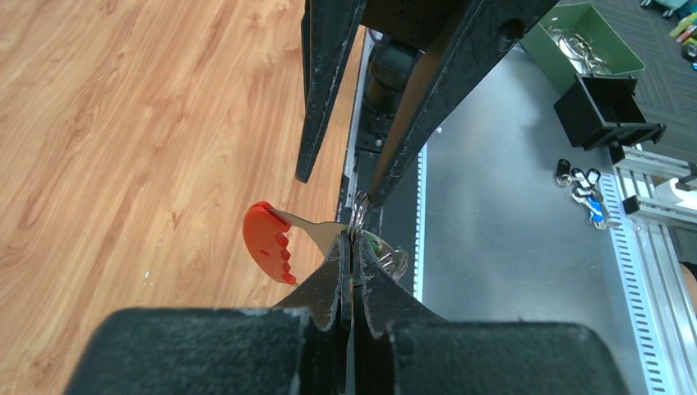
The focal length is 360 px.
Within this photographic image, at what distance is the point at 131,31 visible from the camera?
56.6cm

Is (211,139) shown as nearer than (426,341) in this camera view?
No

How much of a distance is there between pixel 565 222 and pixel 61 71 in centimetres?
81.0

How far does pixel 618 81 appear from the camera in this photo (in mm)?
677

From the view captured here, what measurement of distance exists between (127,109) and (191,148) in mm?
110

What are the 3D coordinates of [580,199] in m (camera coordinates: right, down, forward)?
(0.391, -0.003, 0.611)

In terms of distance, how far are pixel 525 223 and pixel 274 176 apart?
1.308 ft

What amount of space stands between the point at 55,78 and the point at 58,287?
307 millimetres

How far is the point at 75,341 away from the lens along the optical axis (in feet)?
1.225

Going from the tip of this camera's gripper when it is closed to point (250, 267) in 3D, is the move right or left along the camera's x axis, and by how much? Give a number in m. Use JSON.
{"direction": "left", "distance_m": 0.130}

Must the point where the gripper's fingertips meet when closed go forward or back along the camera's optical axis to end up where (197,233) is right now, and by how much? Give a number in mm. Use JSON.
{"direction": "forward", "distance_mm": 301}

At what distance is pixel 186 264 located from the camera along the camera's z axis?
43.2 centimetres

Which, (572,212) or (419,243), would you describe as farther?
(572,212)

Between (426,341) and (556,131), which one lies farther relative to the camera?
(556,131)

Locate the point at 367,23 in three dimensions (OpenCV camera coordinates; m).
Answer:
(0.006, -0.079, 0.158)

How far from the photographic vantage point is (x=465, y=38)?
4.34 inches

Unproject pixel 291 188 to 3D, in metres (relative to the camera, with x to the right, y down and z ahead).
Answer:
(-0.091, -0.018, 0.508)

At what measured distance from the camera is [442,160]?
586 mm

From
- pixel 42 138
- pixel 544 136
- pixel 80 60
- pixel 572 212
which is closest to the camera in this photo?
pixel 42 138

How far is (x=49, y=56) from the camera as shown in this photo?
515mm

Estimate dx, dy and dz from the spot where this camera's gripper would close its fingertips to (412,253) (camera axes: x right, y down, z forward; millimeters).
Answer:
(82, 57, 350)

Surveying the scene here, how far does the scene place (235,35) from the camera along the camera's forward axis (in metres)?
0.610

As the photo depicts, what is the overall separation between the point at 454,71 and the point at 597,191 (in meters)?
0.649

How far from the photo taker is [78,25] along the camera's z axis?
1.799 feet

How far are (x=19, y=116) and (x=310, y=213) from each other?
40.4 cm

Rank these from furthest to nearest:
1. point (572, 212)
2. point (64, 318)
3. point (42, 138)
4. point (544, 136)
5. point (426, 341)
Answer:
point (544, 136)
point (572, 212)
point (42, 138)
point (64, 318)
point (426, 341)

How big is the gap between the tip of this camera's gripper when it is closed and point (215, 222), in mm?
361
